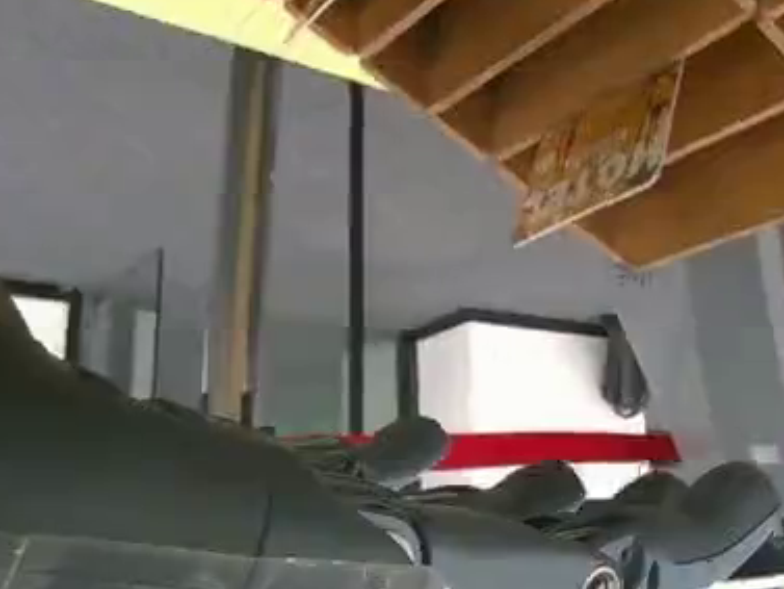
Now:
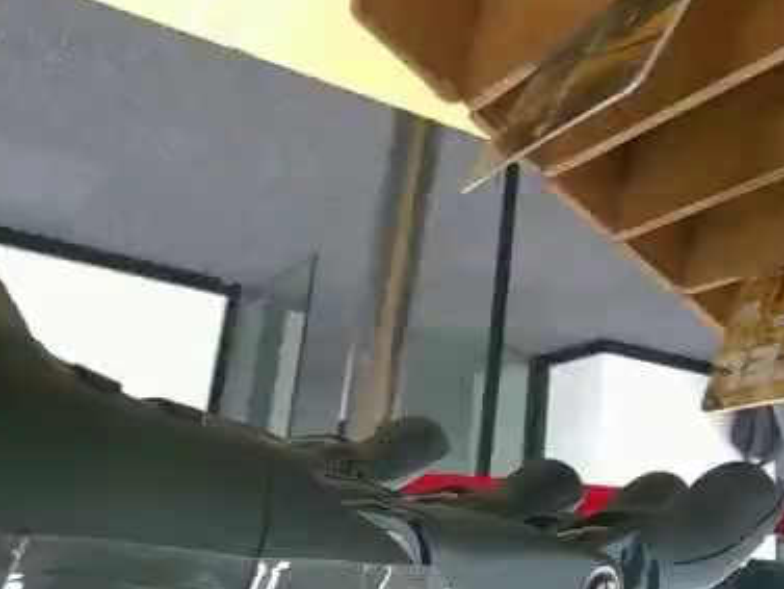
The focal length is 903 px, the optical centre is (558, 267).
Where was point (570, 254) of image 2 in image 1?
[425, 224]
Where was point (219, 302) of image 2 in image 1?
[60, 309]
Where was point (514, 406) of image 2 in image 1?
[384, 380]
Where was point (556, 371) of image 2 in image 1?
[423, 345]
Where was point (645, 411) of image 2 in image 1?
[516, 376]
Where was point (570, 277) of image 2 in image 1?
[427, 251]
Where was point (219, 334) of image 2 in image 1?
[65, 340]
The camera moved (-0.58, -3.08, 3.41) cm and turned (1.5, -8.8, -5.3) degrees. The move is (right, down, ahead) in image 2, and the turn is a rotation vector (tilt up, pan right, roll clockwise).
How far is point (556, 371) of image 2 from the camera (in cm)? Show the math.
Match in image 1: (423, 345)
Lens distortion: small
Without the rotation = (423, 345) rotated by (-1.5, 8.8, 5.3) degrees = (555, 362)
Disparity in y = 362 - 371 = -9 px, too small to triangulate
Estimated depth ≈ 374.9 cm
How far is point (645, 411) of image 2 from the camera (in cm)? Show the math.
Match in image 1: (516, 376)
Lens distortion: small
Without the rotation = (516, 376) rotated by (-1.5, 8.8, 5.3) degrees = (644, 403)
Disparity in y = 403 - 411 = -8 px, too small to triangulate
Estimated depth ≈ 357.8 cm
